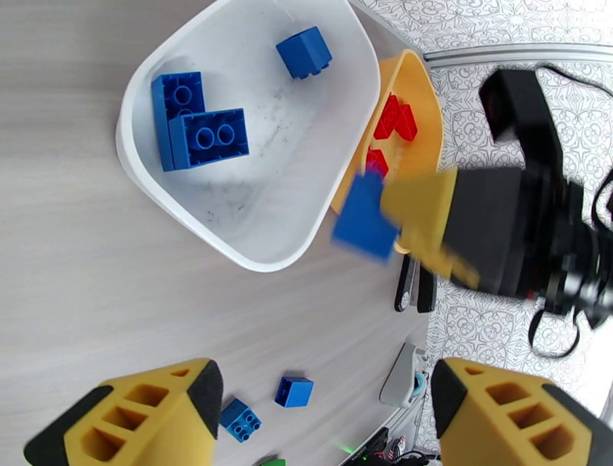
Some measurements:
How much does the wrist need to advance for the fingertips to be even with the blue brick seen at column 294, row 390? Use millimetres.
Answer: roughly 132 mm
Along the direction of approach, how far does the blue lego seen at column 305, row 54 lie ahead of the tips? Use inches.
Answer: roughly 9.8 in
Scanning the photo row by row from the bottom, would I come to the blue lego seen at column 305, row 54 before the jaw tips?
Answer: no
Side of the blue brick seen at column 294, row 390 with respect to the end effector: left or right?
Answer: left
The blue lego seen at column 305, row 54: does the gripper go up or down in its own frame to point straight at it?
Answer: up
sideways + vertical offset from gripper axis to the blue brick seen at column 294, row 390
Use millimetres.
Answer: left 26 mm / down 208 mm
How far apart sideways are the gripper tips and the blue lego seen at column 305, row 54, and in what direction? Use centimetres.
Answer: left 1.2 cm
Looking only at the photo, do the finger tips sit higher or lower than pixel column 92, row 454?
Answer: higher
